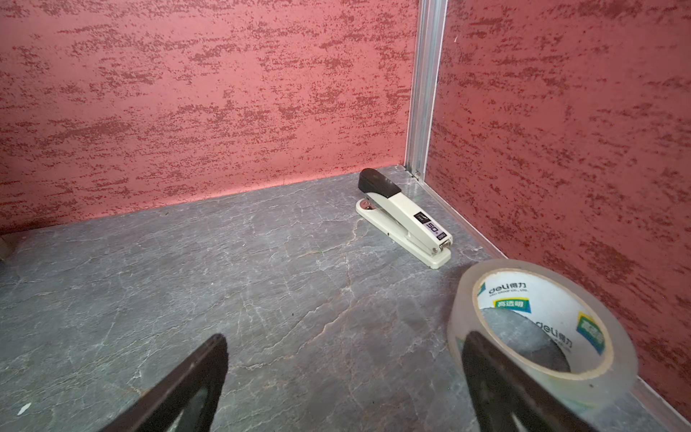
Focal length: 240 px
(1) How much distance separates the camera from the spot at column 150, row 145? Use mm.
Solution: 392 millimetres
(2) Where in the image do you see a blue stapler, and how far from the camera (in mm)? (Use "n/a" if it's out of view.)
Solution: n/a
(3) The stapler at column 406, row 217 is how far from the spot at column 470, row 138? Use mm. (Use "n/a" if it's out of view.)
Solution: 190 millimetres
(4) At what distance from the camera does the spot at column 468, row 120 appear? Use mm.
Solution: 373 millimetres
